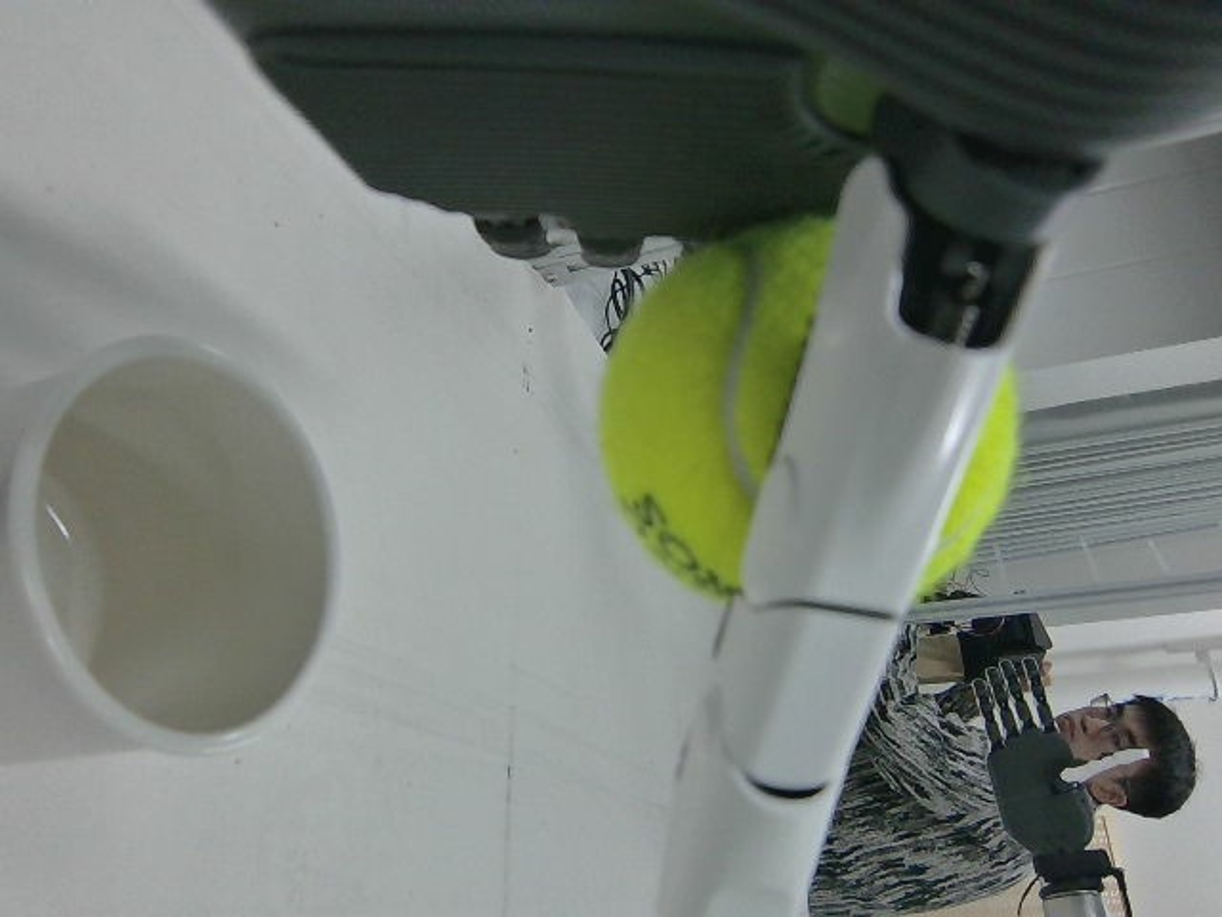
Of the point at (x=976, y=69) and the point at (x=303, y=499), the point at (x=303, y=499) is lower.
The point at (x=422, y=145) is 19.7 centimeters above the table.
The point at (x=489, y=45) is 21.1 centimeters above the table.
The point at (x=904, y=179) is 24.6 centimeters above the table.
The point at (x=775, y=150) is 23.5 centimeters above the table.
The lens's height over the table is 24.1 centimeters.
